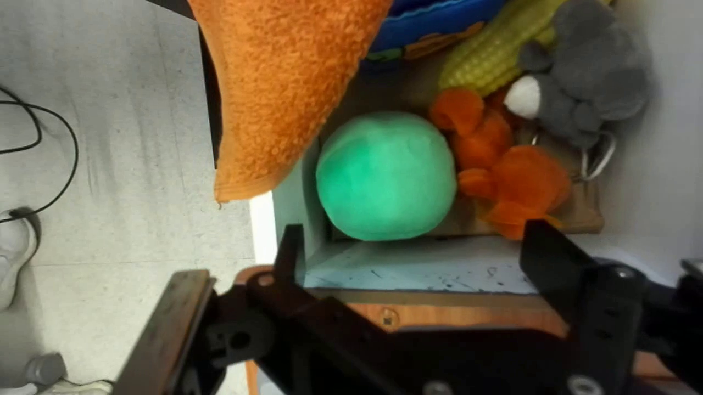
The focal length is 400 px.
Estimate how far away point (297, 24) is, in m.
0.122
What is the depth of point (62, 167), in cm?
88.3
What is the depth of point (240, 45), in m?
0.127
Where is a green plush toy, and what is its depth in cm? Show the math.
Position in the image: (386, 175)
Endpoints: (316, 184), (454, 168)
Apparent size = √((454 − 316)² + (184 − 168)²) = 139 px
Real size ≈ 6.7 cm
Distance from the camera = focal length × real size ÷ apparent size = 400 × 6.7 ÷ 139 = 19.3 cm
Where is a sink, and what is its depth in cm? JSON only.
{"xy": [406, 268], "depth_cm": 18.2}
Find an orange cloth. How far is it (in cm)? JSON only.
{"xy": [286, 92], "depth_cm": 13.2}
